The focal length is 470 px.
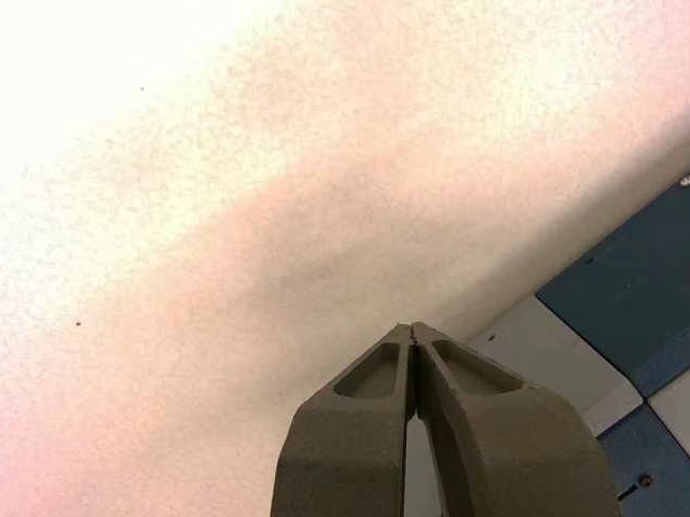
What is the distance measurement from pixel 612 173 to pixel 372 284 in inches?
4.69

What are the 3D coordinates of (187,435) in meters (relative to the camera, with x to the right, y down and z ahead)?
(-0.078, 0.088, 0.237)

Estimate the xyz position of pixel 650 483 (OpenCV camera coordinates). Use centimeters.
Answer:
(9.8, 7.2, 14.1)

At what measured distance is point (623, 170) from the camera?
0.652ft

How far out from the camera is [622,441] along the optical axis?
0.451ft

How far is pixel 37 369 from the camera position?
0.23 meters

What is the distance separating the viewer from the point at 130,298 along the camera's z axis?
21.9 cm

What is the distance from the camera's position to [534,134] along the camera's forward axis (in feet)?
0.64

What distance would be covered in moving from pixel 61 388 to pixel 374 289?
6.19 inches

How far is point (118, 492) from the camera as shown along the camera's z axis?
0.809ft

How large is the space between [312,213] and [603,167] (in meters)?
0.13

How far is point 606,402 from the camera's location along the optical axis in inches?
5.30

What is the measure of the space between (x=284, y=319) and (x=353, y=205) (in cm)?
6.3

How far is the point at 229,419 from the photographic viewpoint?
9.22 inches

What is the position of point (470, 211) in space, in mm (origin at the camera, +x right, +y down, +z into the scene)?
(57, -21, 206)

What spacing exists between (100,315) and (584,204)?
227 millimetres

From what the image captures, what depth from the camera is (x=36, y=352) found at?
22.7 cm

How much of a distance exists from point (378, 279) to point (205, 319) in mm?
83
